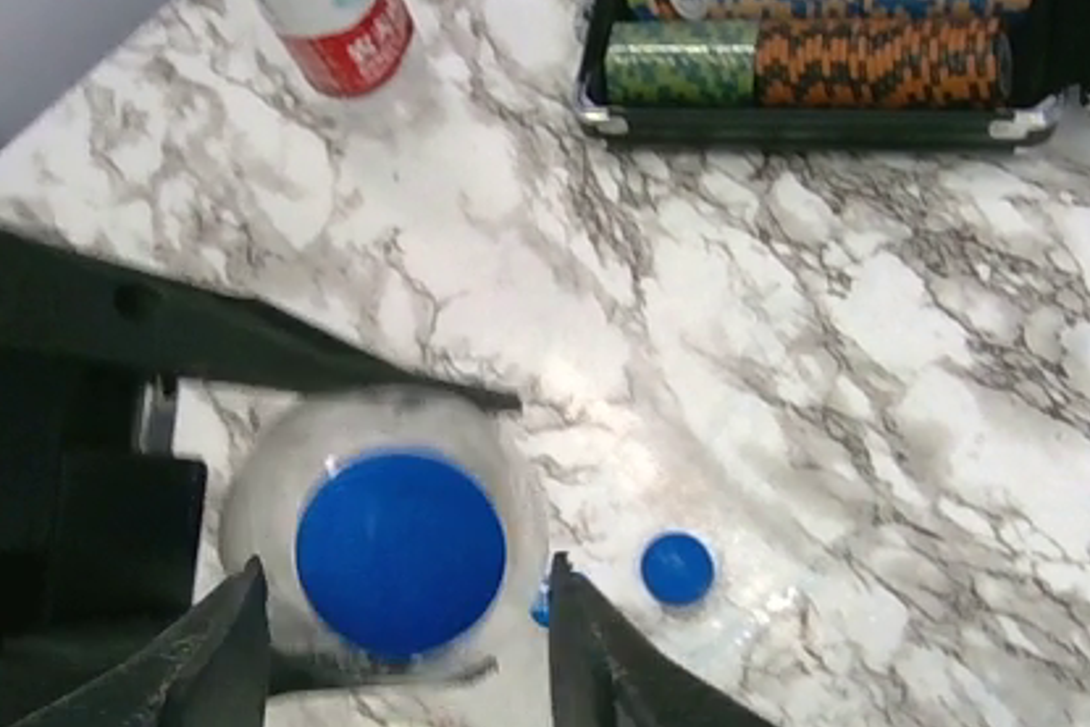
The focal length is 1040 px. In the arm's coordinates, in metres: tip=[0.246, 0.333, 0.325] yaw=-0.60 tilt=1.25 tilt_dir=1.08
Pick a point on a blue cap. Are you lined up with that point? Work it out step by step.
Blue cap: pixel (403, 557)
Going straight down, the gripper lands at: (408, 595)
Gap right in the image ≈ 0.003 m
Gap up in the image ≈ 0.002 m
Image right, in the arm's axes = (cos(yaw), sin(yaw)) = (cos(-0.60), sin(-0.60)) = (0.825, -0.565)
Image up, in the arm's axes = (-sin(yaw), cos(yaw)) = (0.565, 0.825)
Move = gap right * image right + gap up * image up = 0.003 * (0.825, -0.565) + 0.002 * (0.565, 0.825) = (0.004, 0.000) m
Target = tip + move = (0.246, 0.333) + (0.004, 0.000) = (0.250, 0.333) m
Length of the move = sqrt(0.004^2 + 0.000^2) = 0.004 m
Lined up (within 0.02 m)? 0.004 < 0.02, so yes
